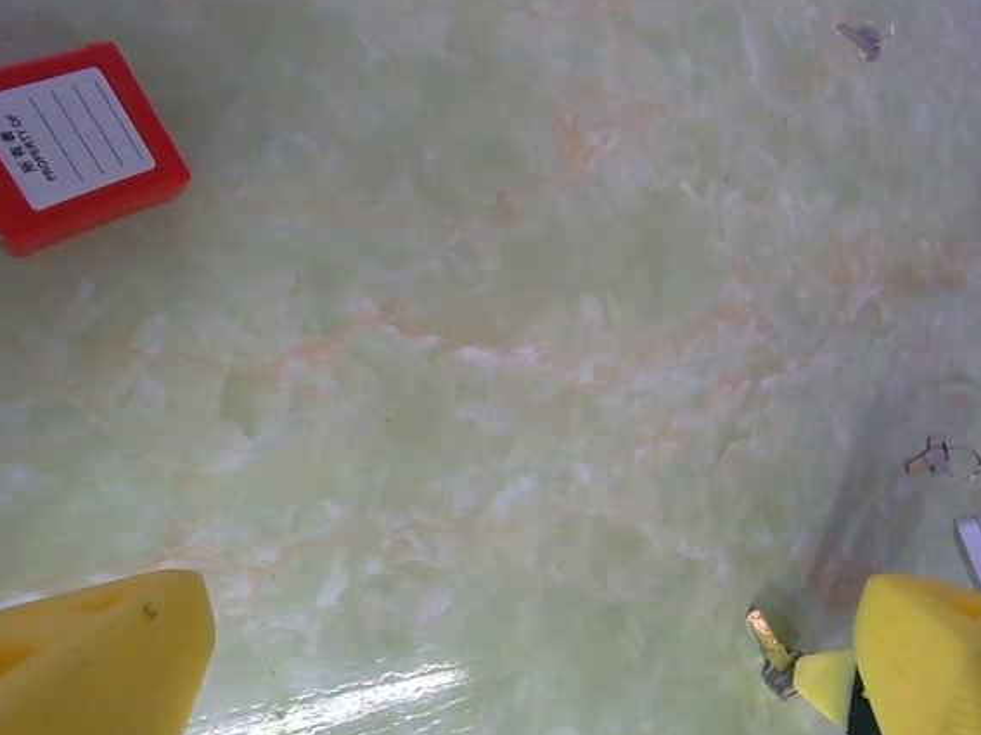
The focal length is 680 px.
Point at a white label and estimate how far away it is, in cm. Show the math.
Position in the image: (64, 137)
Edges: (41, 82), (82, 192)
Span in pixels = √((82 - 41)² + (192 - 82)²) = 117 px
Actual span ≈ 2.7 cm
Distance = focal length · actual span / span in pixels = 680 · 2.7 / 117 = 15.7 cm
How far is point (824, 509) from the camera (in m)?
0.38
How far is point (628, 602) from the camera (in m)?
0.29
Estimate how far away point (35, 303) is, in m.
0.17
